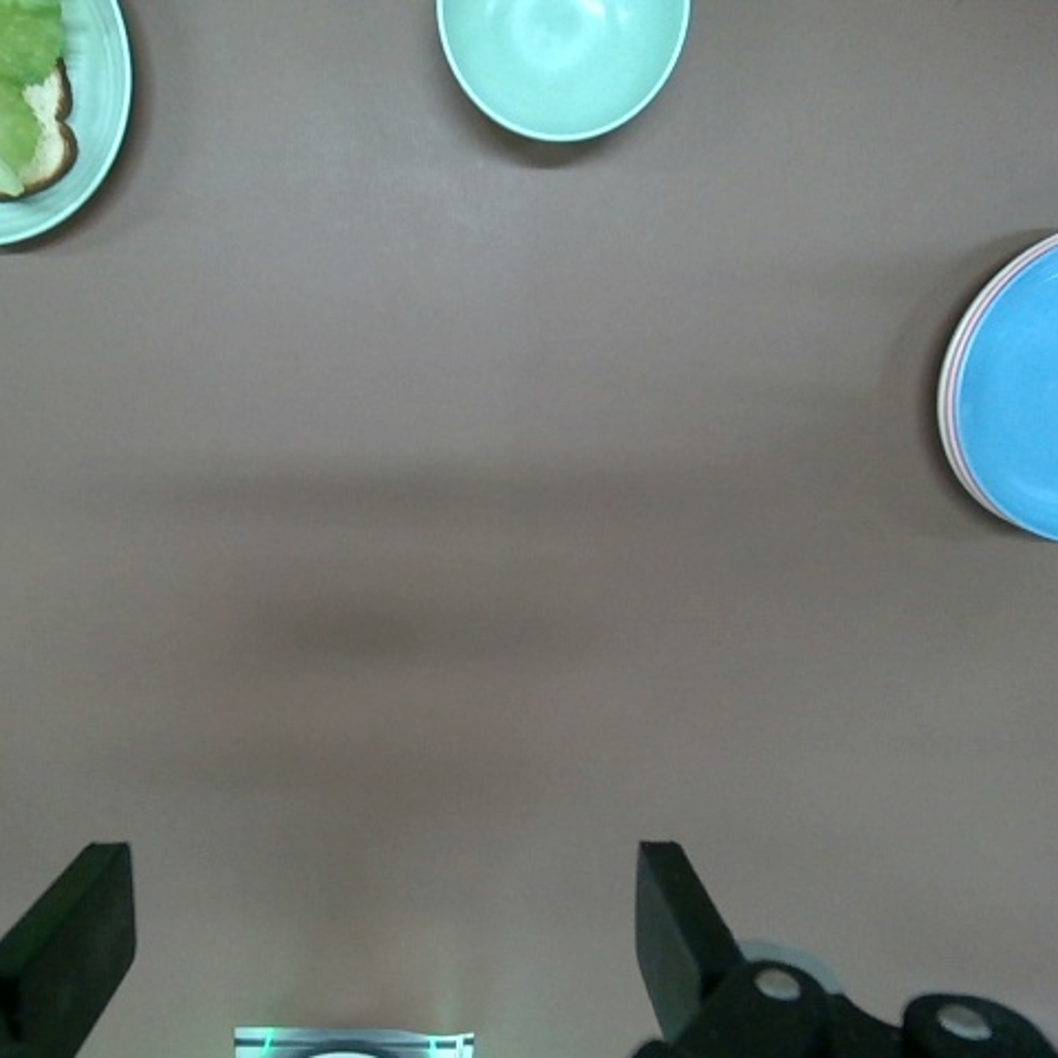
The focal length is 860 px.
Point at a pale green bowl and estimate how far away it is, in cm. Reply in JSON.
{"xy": [563, 65], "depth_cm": 49.7}
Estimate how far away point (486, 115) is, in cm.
51.1
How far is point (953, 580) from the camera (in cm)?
59.2
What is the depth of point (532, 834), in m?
0.638
